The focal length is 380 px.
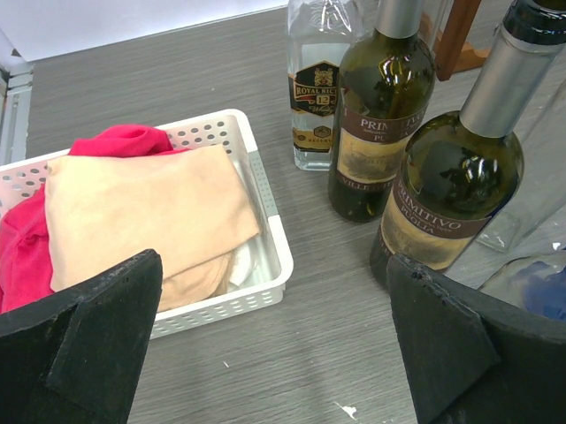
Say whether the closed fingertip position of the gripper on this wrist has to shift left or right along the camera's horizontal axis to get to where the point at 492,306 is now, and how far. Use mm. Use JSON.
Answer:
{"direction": "right", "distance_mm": 54}

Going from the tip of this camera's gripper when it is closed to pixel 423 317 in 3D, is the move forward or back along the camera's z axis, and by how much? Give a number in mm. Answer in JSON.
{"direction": "back", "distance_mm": 38}

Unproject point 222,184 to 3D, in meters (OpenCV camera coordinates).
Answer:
(-0.061, -0.028, 0.384)

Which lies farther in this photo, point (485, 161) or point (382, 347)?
point (382, 347)

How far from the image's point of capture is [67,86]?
1.912 feet

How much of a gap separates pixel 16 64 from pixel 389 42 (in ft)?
2.133

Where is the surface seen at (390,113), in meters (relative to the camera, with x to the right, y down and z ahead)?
(0.078, -0.072, 0.280)

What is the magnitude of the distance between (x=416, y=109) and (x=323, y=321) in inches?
8.62

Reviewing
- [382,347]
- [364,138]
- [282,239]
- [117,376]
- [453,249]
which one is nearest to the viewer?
[117,376]

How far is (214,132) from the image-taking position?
0.434 metres

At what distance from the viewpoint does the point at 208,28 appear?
63.0cm

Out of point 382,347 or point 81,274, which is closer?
point 81,274

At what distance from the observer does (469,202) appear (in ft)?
0.747

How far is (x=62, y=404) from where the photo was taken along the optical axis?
81mm

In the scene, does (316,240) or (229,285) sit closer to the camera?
(229,285)

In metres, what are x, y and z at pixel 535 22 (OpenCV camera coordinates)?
(0.101, -0.076, 0.153)

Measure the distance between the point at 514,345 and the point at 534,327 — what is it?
1.0 cm

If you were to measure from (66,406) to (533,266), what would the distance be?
0.224 metres

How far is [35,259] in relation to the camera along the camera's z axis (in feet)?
1.153

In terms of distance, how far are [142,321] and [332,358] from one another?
0.276 meters

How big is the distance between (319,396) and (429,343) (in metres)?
0.277

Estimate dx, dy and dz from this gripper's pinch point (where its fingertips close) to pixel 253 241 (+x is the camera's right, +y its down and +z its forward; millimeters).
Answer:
(-27, 12, 245)

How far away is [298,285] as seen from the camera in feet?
1.322

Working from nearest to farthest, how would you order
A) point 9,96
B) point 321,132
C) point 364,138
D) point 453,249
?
point 453,249 → point 364,138 → point 321,132 → point 9,96

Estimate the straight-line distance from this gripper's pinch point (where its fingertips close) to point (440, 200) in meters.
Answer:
0.135

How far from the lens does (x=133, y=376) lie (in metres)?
0.120

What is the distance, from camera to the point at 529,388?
6.4 cm
